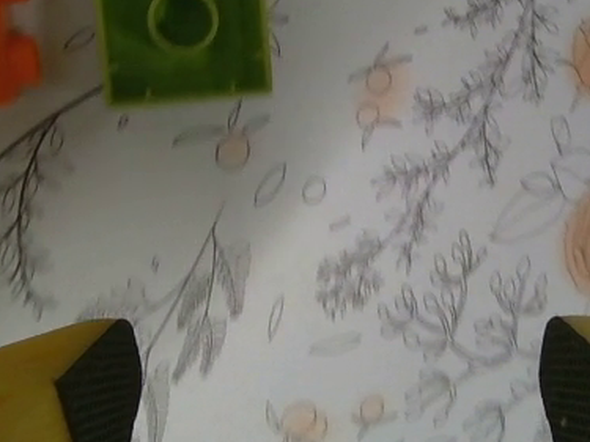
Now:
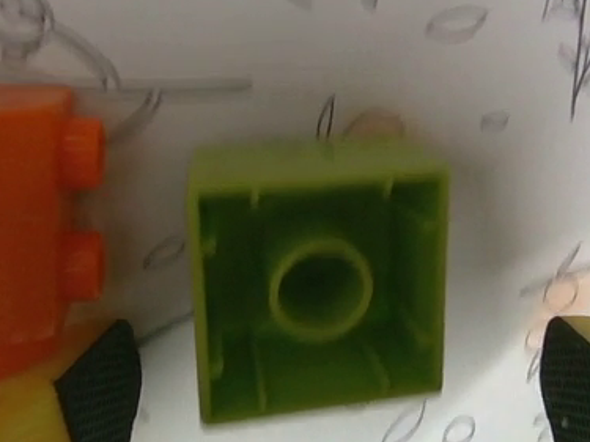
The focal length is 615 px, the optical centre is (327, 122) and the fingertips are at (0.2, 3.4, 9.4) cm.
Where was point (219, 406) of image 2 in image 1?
[118, 96]
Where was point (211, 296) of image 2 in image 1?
[107, 17]
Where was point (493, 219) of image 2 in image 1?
[320, 21]
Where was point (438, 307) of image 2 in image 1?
[263, 30]
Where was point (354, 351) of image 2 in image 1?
[212, 74]
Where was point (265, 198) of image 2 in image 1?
out of view
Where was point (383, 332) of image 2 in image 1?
[234, 67]
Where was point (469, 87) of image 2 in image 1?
out of view
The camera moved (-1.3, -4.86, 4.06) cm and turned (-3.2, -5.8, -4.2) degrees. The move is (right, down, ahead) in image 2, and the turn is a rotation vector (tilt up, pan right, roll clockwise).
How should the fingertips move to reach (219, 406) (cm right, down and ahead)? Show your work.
Same point in image 1: (118, 96)
Lens distortion: small
With the camera's turn undone = (118, 96) rotated by (3.2, 5.8, 4.2) degrees = (188, 50)
Parallax in y = 50 - 406 = -356 px
Pixels from centre = 50 - 122 = -72 px
Depth = (focal length × move down - pixels from centre × move ahead) / parallax = (615 × (-4.86) - (-72) × 4.06) / (-356) = (-2988.9 - (-292.32)) / (-356) = -2696.58 / (-356) = 7.6 cm
Right of the camera = (x - centre x) × depth / focal length = (219 - 327) × 7.6 / 615 = -1.3 cm
Down from the camera = (y - centre y) × depth / focal length = (406 - 122) × 7.6 / 615 = 3.5 cm
Offset = (right, down, depth) - fingertips = (-1.3, 3.5, 7.6) - (0.2, 3.4, 9.4) = (-1.5, 0.1, -1.8) cm
Would the fingertips close on that exact spot? yes
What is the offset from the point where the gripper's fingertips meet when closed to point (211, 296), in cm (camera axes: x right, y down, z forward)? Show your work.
Same point in image 1: (107, 17)
Lens distortion: small
With the camera's turn undone = (107, 17) rotated by (3.2, 5.8, 4.2) degrees = (182, -28)
Parallax in y = -28 - 296 = -324 px
Pixels from centre = -28 - 122 = -150 px
Depth = (focal length × move down - pixels from centre × move ahead) / parallax = (615 × (-4.86) - (-150) × 4.06) / (-324) = (-2988.9 - (-609)) / (-324) = -2379.9 / (-324) = 7.3 cm
Right of the camera = (x - centre x) × depth / focal length = (211 - 327) × 7.3 / 615 = -1.4 cm
Down from the camera = (y - centre y) × depth / focal length = (296 - 122) × 7.3 / 615 = 2.1 cm
Offset = (right, down, depth) - fingertips = (-1.4, 2.1, 7.3) - (0.2, 3.4, 9.4) = (-1.6, -1.3, -2.1) cm
Would the fingertips close on that exact spot? no
